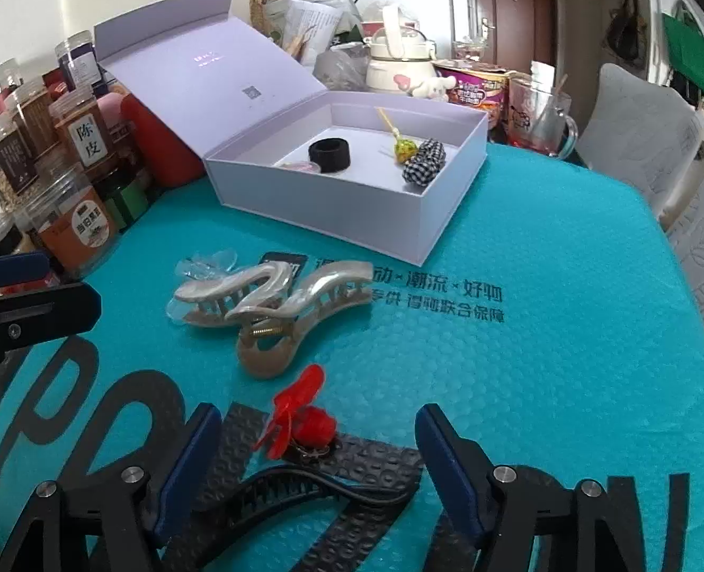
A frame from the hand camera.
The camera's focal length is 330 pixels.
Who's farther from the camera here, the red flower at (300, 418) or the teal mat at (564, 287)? The teal mat.
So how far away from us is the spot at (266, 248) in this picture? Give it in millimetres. 264 millimetres.
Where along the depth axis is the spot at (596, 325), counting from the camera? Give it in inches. 7.3 inches.
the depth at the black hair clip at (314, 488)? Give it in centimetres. 12.4 centimetres.
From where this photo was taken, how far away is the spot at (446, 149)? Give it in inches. 14.1 inches.
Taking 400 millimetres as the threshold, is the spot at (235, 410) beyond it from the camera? Nope.
